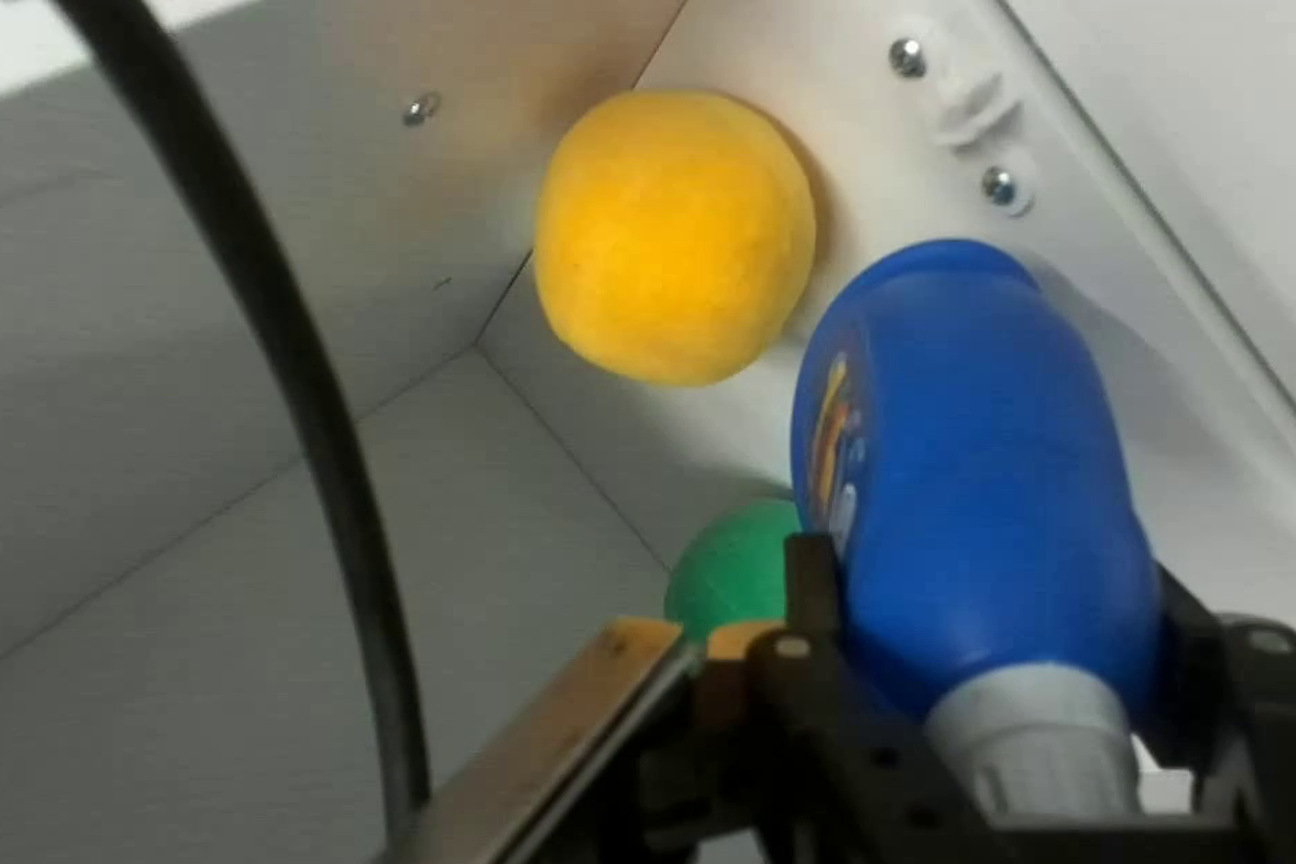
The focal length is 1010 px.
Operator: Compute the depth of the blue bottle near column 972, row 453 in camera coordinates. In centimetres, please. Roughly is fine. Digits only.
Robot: 14
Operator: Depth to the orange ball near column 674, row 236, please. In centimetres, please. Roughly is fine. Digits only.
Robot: 22
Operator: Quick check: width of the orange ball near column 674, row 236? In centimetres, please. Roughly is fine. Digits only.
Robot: 7
